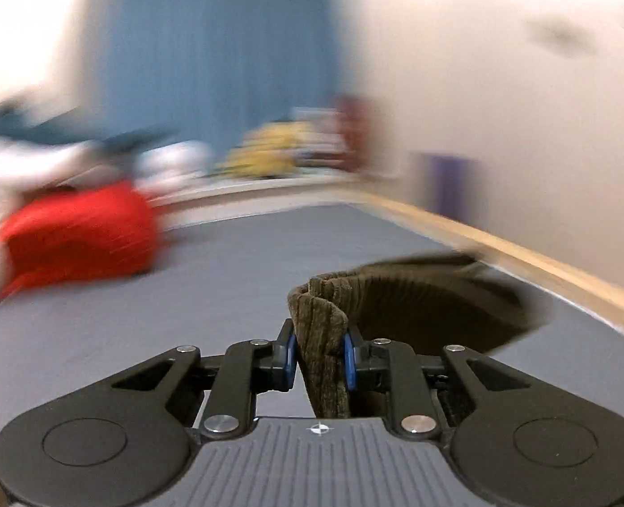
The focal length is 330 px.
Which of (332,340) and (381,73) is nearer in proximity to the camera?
(332,340)

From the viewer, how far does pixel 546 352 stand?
36.9cm

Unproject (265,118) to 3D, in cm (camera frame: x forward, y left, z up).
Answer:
(174.5, 26.5, 75.3)

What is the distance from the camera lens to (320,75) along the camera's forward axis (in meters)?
1.758

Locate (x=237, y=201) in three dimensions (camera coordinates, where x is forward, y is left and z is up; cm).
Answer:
(134.1, 30.9, 21.3)

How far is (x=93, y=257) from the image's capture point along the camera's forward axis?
2.558ft

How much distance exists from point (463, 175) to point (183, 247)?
1.028 meters

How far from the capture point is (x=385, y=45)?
123.5 centimetres

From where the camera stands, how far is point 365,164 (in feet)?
4.639

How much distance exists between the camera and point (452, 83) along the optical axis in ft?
3.666

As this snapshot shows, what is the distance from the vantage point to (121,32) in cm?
139.2

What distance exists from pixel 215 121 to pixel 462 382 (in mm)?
1889

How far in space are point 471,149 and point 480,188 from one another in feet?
0.508

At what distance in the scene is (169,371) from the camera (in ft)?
0.253

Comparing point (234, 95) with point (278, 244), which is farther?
point (234, 95)

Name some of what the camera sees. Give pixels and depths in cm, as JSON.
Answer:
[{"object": "mattress", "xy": [189, 288], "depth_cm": 73.2}, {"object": "pants", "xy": [324, 332], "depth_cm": 12.1}]

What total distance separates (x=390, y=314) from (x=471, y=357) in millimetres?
75

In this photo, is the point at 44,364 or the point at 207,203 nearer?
the point at 44,364
